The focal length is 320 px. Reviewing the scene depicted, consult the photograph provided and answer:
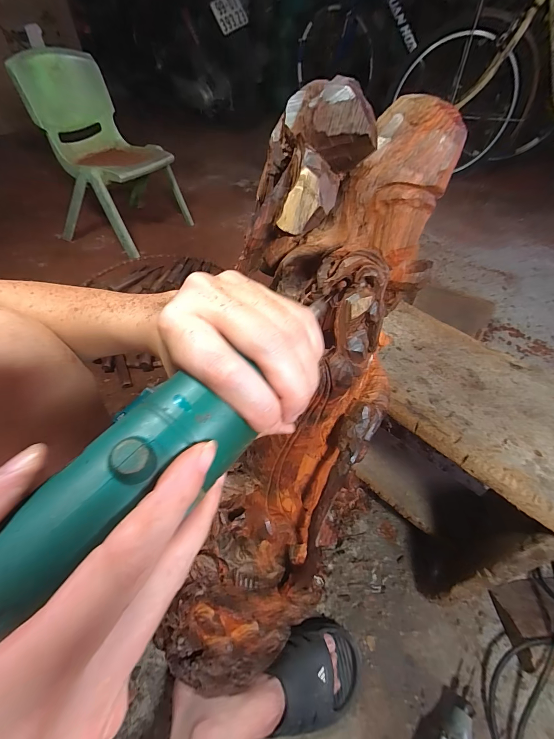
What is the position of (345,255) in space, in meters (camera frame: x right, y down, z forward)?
(0.042, -0.070, 0.193)

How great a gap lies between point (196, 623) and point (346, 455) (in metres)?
0.24

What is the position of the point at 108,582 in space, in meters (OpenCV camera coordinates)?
(-0.051, 0.065, 0.096)

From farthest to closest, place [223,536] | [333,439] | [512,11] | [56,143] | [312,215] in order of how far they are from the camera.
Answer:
[512,11] > [56,143] > [223,536] > [333,439] > [312,215]

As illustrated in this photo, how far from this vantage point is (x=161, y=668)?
0.46 metres

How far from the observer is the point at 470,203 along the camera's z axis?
1.51 m

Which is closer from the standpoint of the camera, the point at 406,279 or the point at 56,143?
the point at 406,279

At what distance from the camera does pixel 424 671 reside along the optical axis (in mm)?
457

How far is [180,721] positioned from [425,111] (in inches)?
24.42

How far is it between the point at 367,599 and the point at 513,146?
7.474ft

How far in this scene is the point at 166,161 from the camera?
43.37 inches

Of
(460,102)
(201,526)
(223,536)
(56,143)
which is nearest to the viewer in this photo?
(201,526)

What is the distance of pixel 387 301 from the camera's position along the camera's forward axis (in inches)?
13.09

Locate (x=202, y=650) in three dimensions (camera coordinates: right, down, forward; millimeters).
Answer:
(-79, 298, 335)

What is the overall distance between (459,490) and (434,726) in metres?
0.30

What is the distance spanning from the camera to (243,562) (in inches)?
13.82

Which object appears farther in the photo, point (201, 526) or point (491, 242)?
point (491, 242)

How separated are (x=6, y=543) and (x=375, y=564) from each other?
579mm

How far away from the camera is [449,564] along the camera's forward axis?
1.714 feet

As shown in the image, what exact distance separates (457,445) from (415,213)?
23.9 cm

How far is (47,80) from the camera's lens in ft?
3.23

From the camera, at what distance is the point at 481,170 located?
1.75 metres

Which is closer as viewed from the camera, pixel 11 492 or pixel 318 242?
pixel 11 492
